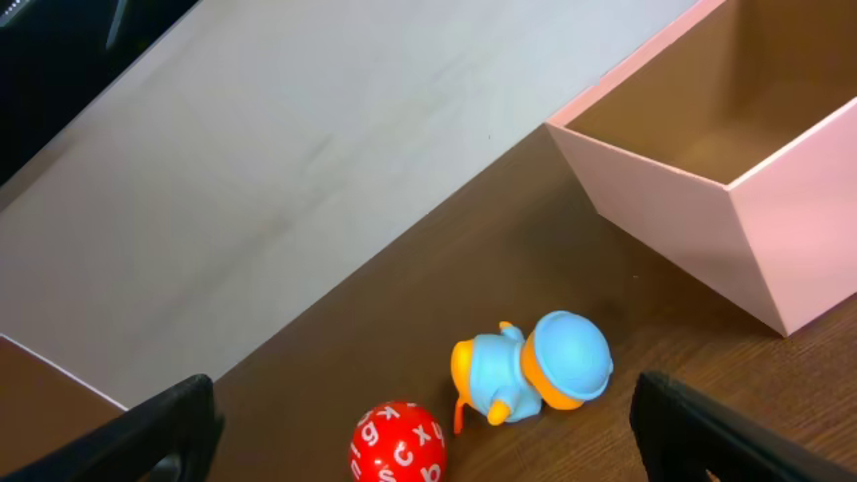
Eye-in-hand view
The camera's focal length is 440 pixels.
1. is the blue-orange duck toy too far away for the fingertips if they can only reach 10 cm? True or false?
true
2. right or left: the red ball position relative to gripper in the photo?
left
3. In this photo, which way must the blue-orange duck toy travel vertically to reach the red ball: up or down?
down
